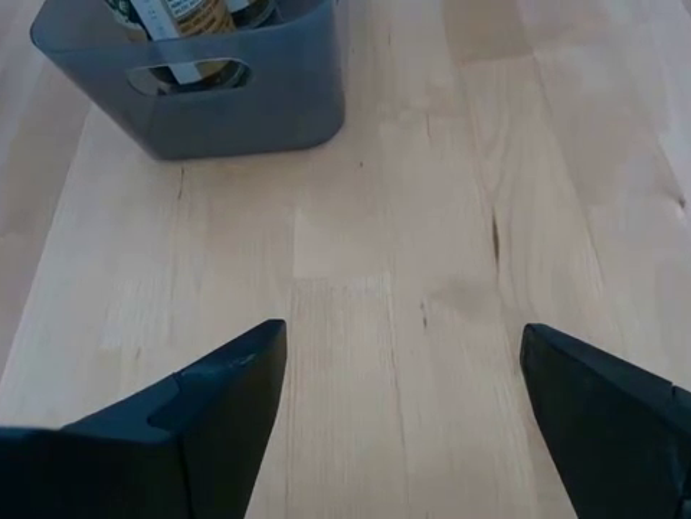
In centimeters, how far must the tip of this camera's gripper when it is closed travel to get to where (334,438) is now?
9.3

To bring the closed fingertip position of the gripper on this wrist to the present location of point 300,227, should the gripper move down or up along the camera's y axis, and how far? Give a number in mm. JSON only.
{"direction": "up", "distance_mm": 37}

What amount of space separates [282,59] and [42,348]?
17.5 centimetres

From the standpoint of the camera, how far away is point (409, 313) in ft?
0.673

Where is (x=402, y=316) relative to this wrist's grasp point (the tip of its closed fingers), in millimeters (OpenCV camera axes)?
(12, 5, 96)

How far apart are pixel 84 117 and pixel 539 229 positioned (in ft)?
0.920

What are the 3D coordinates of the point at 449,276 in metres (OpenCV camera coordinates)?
(0.047, 0.008, 0.211)

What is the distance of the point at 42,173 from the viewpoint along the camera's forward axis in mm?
280

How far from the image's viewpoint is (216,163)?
10.36 inches

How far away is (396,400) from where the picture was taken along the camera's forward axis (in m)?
0.188

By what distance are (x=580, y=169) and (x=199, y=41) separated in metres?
0.185

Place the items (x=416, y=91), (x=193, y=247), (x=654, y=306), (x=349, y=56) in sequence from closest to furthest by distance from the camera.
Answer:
(x=654, y=306)
(x=193, y=247)
(x=416, y=91)
(x=349, y=56)

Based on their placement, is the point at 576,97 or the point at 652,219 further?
the point at 576,97

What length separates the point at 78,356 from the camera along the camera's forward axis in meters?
0.219

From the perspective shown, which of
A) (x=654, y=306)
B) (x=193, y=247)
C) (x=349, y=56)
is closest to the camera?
(x=654, y=306)

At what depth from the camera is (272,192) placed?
24.8 centimetres

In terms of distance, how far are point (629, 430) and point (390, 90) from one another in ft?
0.781

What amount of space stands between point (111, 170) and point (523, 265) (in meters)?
0.231

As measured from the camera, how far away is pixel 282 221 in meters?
0.239

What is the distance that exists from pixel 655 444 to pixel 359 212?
0.596ft

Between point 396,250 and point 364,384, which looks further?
point 396,250

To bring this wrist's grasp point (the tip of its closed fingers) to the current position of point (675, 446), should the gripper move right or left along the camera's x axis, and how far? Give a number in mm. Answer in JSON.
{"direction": "right", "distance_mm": 31}

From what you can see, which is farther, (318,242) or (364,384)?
(318,242)

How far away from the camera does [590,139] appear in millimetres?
235

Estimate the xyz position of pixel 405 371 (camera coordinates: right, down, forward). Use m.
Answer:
(0.025, 0.047, 0.193)

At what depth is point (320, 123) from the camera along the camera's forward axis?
0.244 m

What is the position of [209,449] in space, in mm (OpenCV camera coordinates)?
(-20, 27, 67)
